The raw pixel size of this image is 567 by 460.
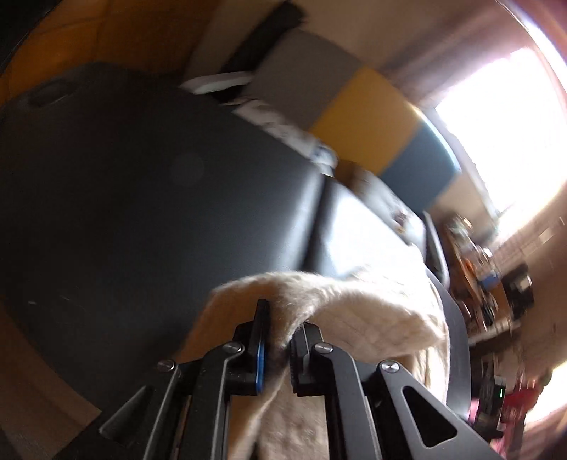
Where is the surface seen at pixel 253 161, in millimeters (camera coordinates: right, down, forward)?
(-44, -153, 366)

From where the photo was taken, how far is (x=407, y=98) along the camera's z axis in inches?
28.73

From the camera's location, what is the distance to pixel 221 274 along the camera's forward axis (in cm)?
22.5

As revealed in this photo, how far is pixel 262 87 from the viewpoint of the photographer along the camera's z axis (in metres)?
0.772

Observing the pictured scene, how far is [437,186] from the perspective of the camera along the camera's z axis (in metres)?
0.901

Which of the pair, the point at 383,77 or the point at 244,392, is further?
the point at 383,77

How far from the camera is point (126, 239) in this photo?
0.604 ft

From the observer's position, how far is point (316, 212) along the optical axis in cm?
38.7

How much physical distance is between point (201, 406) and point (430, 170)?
121.4cm

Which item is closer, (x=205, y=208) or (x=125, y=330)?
(x=125, y=330)

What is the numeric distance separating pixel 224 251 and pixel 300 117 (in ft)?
2.773

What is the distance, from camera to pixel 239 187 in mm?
312

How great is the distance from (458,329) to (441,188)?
0.746 meters

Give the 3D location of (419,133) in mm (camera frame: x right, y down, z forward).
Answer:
(662, -540, 772)

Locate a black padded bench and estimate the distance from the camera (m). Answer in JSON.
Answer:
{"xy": [149, 197], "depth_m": 0.223}

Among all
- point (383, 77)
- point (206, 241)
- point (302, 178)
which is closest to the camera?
point (206, 241)

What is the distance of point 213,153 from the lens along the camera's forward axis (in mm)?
324

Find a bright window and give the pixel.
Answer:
[510,141]

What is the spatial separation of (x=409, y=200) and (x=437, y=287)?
574mm
